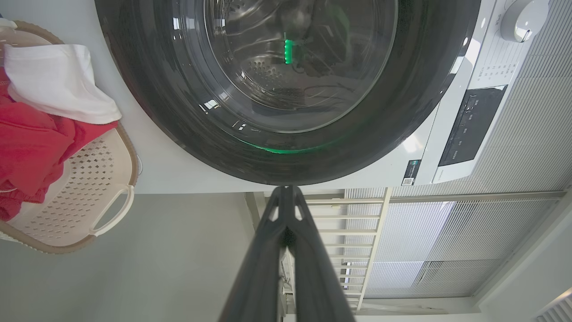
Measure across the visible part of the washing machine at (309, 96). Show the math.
True size: about 61.7 cm
Edges: (132, 96), (506, 96)
Size in pixels = 506 - 132 = 374 px
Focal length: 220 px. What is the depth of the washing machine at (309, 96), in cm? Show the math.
Depth = focal length * true size / size in pixels = 220 * 61.7 / 374 = 36.3 cm
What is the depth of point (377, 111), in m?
0.342
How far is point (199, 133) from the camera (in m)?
0.367
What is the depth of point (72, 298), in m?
0.407
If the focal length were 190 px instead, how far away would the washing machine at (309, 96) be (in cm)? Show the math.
Depth = focal length * true size / size in pixels = 190 * 61.7 / 374 = 31.3 cm
